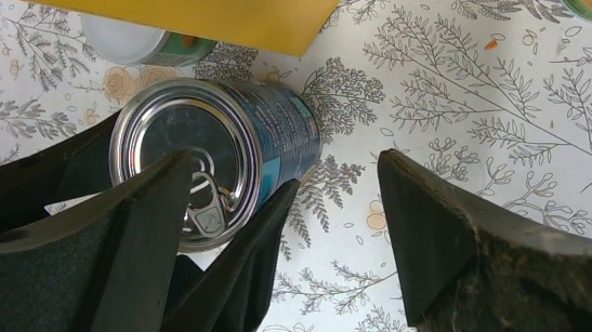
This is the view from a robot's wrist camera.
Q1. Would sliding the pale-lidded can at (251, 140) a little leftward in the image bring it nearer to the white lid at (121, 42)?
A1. yes

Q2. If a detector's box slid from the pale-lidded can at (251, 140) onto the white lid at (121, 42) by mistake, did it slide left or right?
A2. left

